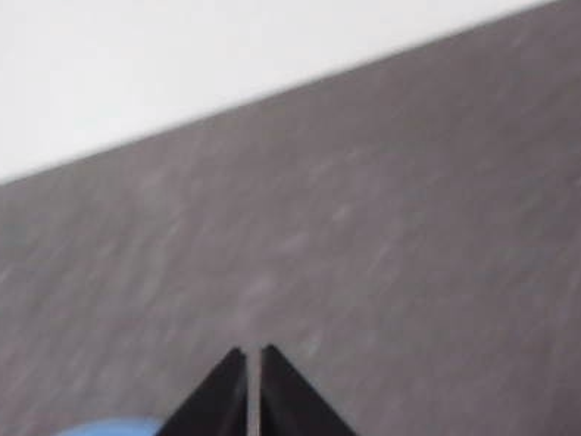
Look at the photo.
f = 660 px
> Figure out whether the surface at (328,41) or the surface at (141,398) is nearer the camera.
the surface at (141,398)
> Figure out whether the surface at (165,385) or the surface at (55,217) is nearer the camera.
the surface at (165,385)
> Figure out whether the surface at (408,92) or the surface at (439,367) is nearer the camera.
the surface at (439,367)
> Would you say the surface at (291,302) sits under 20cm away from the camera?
nope
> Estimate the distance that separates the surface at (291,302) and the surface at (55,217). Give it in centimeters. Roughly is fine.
34cm
